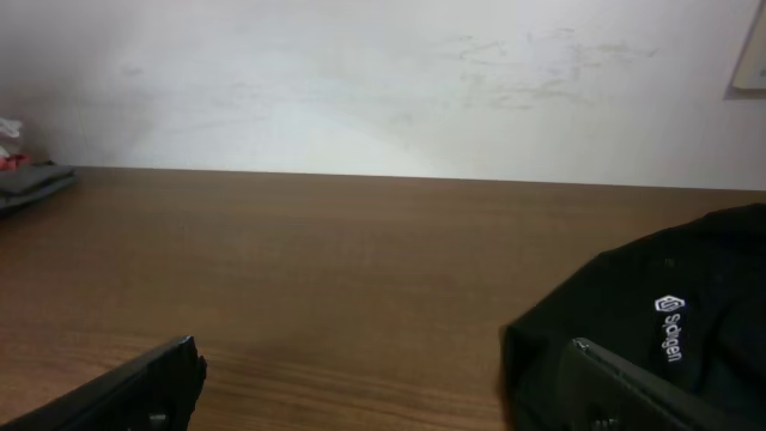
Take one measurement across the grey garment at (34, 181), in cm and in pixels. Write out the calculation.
True size ≈ 5.4 cm
Endpoints: (29, 165), (40, 199)
Size in the image = √((40 - 29)² + (199 - 165)²) = 36 px
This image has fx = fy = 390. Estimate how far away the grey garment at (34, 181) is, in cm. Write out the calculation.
Depth = focal length × true size / size in the image = 390 × 5.4 / 36 = 58.5 cm
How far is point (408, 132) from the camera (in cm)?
60.1
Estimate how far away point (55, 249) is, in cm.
48.0
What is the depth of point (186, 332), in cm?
34.5
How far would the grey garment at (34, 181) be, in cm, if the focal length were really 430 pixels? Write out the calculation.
Depth = focal length × true size / size in the image = 430 × 5.4 / 36 = 64.5 cm
